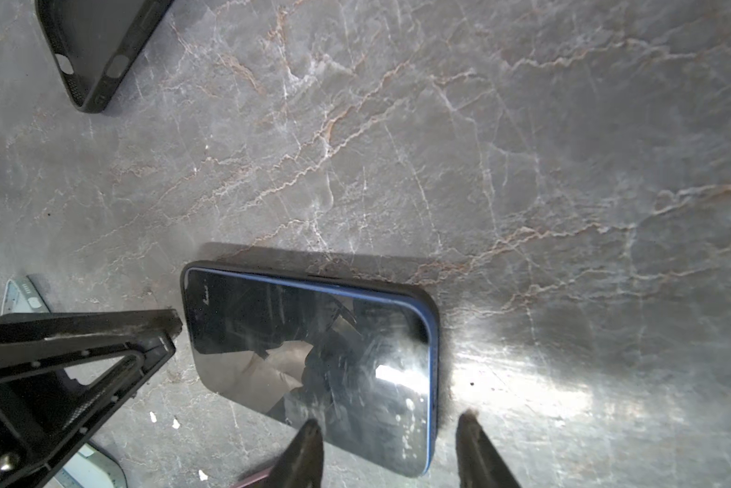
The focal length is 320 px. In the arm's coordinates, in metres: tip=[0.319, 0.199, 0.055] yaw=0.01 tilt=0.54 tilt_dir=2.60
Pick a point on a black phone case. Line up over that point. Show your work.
Black phone case: pixel (199, 267)
Where the gripper would land: (423, 379)
Offset right in the image ~ -0.129 m
Offset up in the image ~ 0.029 m
Image right, in the arm's axes = (cos(yaw), sin(yaw)) = (cos(0.01), sin(0.01)) = (1.000, 0.010)
Image up, in the arm's axes = (-sin(yaw), cos(yaw)) = (-0.010, 1.000)
Move = offset right * image right + offset up * image up = -0.129 * (1.000, 0.010) + 0.029 * (-0.010, 1.000) = (-0.129, 0.028) m
Goal = tip + move = (0.319, 0.199) + (-0.129, 0.028) = (0.190, 0.227) m
Distance to move = sqrt((-0.129)**2 + 0.028**2) = 0.132 m
Already lined up (within 0.02 m)? 0.132 >= 0.02, so no
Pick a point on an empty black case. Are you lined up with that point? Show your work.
Empty black case: pixel (93, 41)
Where the gripper would land: (423, 379)
Offset right in the image ~ -0.215 m
Offset up in the image ~ 0.150 m
Image right, in the arm's axes = (cos(yaw), sin(yaw)) = (cos(0.01), sin(0.01)) = (1.000, 0.010)
Image up, in the arm's axes = (-sin(yaw), cos(yaw)) = (-0.010, 1.000)
Move = offset right * image right + offset up * image up = -0.215 * (1.000, 0.010) + 0.150 * (-0.010, 1.000) = (-0.216, 0.148) m
Goal = tip + move = (0.319, 0.199) + (-0.216, 0.148) = (0.103, 0.347) m
Distance to move = sqrt((-0.216)**2 + 0.148**2) = 0.262 m
Lined up (within 0.02 m)? 0.262 >= 0.02, so no
